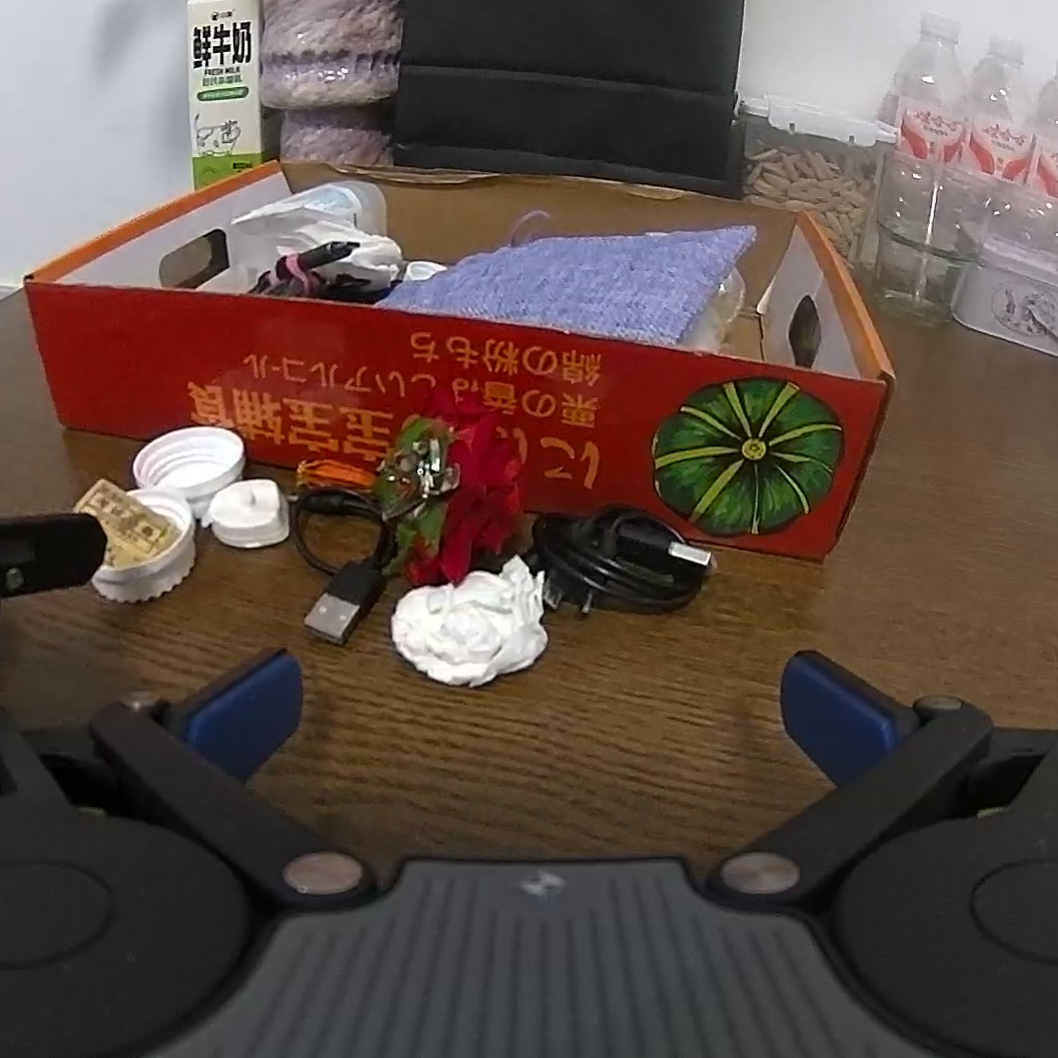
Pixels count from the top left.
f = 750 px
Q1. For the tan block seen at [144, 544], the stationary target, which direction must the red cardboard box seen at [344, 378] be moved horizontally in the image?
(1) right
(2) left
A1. (2)

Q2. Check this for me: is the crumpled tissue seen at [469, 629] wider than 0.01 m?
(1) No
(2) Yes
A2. (2)

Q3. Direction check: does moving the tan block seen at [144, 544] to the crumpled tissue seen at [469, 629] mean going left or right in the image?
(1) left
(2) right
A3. (2)

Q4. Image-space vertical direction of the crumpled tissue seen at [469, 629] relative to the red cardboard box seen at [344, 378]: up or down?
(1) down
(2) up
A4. (1)

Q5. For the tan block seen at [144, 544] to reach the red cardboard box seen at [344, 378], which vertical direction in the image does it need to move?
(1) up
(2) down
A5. (1)

